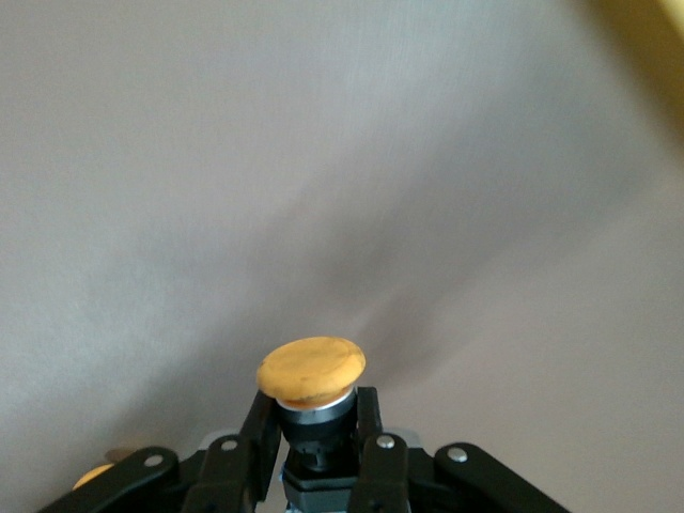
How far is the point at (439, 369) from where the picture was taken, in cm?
23.6 centimeters
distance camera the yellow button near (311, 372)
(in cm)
13.8 centimeters
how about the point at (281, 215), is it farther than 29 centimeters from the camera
No
